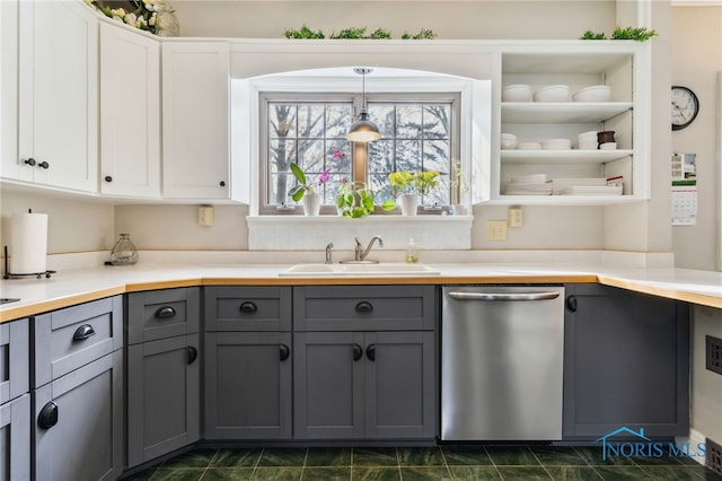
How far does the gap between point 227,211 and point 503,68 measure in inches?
80.1

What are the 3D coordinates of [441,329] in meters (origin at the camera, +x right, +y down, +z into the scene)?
(0.40, 0.44, 1.83)

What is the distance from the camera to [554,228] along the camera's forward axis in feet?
8.23

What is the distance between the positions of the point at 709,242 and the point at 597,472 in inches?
66.7

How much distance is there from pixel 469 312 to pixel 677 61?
7.33 feet

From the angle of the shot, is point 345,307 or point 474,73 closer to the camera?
point 345,307

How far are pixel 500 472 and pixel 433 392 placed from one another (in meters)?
0.46

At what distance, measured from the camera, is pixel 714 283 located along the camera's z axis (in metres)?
1.53

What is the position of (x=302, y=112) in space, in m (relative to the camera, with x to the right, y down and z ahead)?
(-0.41, -0.89, 2.58)

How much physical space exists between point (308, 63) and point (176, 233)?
1370 millimetres

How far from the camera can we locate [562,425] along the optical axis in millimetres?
1853

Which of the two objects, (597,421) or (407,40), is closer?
(597,421)

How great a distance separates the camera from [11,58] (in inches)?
55.6

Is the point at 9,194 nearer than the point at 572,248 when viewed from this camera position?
Yes

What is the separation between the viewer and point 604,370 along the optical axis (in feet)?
6.09

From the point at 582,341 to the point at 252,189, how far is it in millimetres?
2103

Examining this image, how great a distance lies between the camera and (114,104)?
6.38ft

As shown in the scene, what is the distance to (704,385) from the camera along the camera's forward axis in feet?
5.94

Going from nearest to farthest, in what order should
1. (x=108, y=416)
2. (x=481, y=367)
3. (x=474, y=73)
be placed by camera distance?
(x=108, y=416) → (x=481, y=367) → (x=474, y=73)

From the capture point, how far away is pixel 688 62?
7.91 ft

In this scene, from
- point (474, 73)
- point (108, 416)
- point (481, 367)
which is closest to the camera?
point (108, 416)

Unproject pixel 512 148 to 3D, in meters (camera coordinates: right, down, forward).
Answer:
(0.93, -0.56, 2.26)

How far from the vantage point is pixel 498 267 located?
7.38 feet
